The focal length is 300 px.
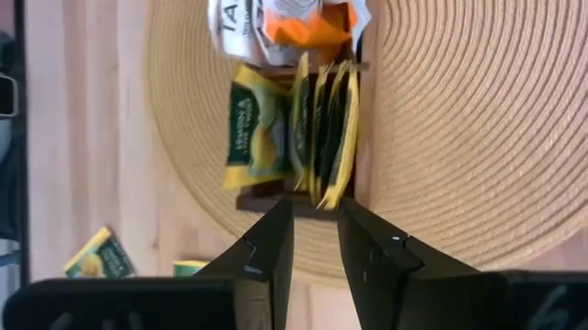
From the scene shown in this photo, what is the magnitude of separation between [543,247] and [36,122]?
0.469 m

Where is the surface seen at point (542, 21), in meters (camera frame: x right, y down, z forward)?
(0.143, -0.083, 0.172)

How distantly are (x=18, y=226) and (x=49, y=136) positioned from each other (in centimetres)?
11.2

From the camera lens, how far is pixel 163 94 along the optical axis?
0.266 m

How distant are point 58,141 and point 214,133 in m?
0.198

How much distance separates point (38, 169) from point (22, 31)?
0.521 ft

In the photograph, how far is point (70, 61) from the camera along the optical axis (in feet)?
1.018

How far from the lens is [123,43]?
0.285m

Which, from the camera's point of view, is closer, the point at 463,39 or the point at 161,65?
the point at 463,39

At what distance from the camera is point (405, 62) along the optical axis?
0.197 m

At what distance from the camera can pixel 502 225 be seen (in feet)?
0.591

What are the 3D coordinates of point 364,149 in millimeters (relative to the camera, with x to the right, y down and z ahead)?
(45, -10, 194)

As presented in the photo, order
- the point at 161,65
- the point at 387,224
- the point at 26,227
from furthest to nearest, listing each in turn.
the point at 26,227 > the point at 161,65 > the point at 387,224

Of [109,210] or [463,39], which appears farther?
[109,210]

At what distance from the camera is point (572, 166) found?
169 mm

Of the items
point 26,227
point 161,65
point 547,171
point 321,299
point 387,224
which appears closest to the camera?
point 387,224

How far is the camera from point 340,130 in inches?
7.10

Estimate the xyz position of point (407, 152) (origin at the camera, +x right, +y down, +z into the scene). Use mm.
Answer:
(74, -9, 197)

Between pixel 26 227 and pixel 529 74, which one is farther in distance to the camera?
pixel 26 227

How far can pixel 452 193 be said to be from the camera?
189mm

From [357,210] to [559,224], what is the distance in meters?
0.154

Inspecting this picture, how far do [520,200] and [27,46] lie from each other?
0.490m

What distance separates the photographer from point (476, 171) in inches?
7.26
